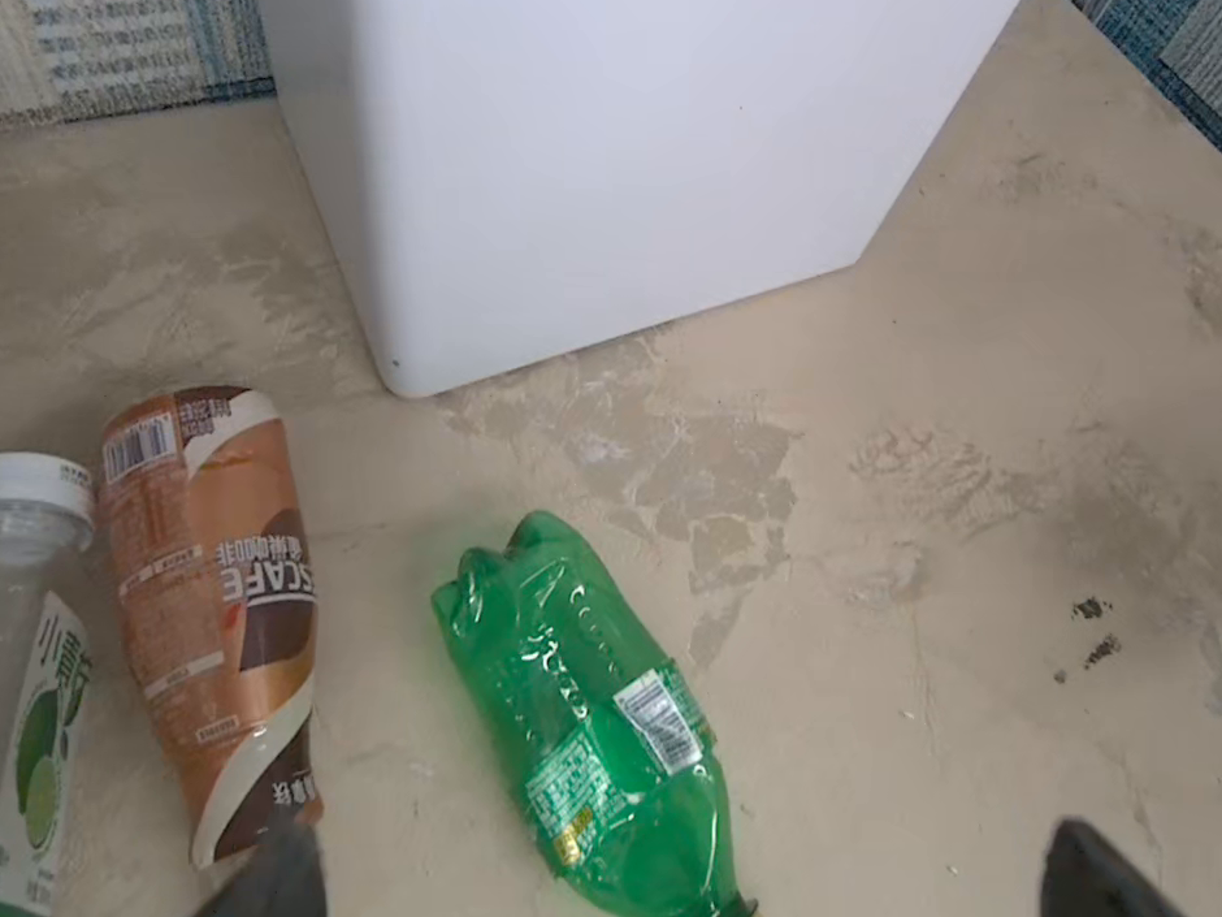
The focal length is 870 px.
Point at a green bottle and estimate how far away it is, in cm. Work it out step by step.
Position in the image: (596, 725)
Edge pixels: (527, 818), (710, 728)
Apparent size = √((710 − 527)² + (818 − 728)²) = 204 px
Physical size ≈ 6.4 cm
Distance from the camera = focal length × physical size / apparent size = 870 × 6.4 / 204 = 27.3 cm
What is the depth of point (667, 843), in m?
0.28
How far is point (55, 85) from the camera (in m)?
0.43
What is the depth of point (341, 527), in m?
0.34
